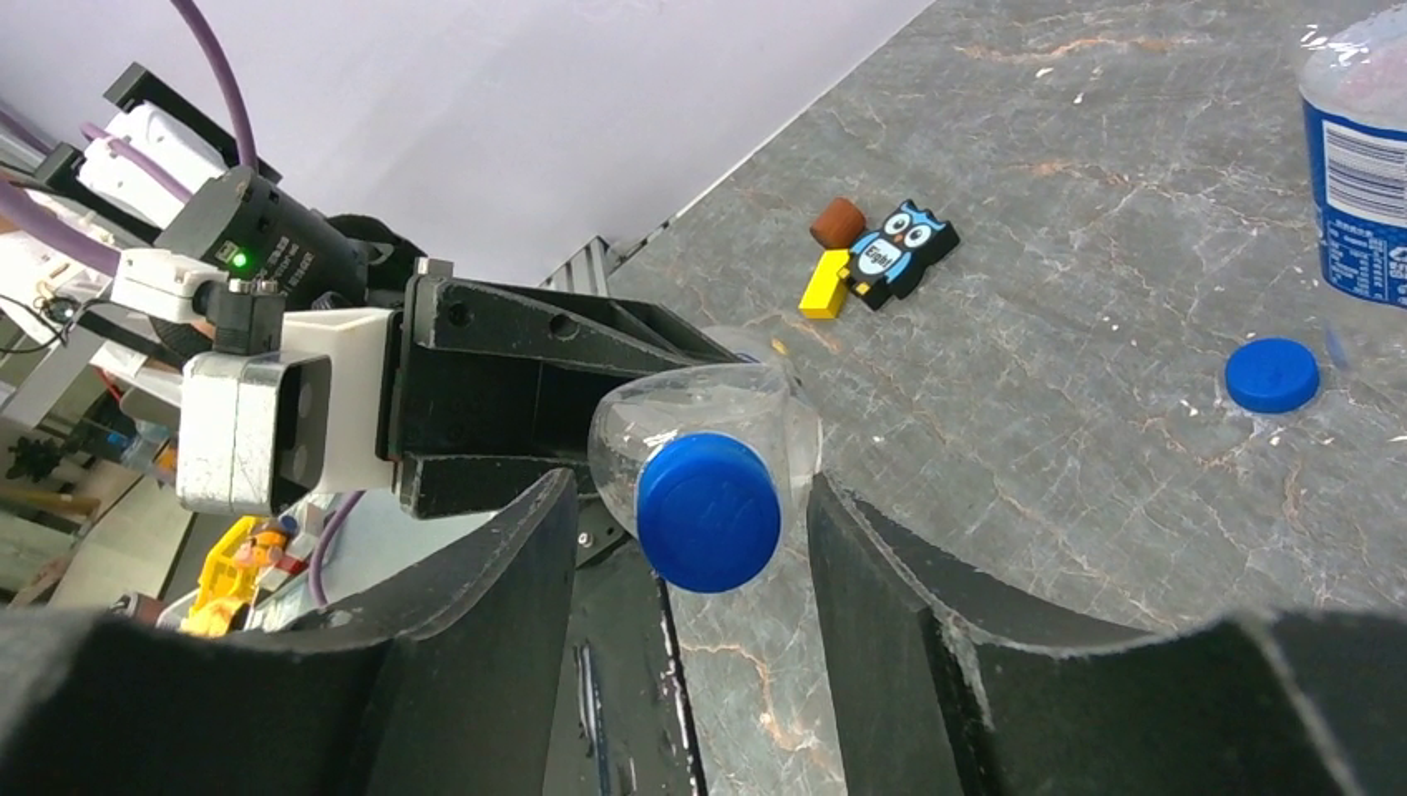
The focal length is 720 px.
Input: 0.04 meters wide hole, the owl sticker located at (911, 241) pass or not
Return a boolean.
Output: false
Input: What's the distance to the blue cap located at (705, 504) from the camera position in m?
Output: 0.144 meters
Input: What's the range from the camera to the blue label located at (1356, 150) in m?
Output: 0.192 meters
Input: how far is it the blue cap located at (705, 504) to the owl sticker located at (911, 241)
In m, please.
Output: 0.354 meters
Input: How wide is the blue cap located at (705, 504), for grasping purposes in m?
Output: 0.029 meters
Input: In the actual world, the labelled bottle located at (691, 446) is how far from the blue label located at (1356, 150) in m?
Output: 0.199 meters
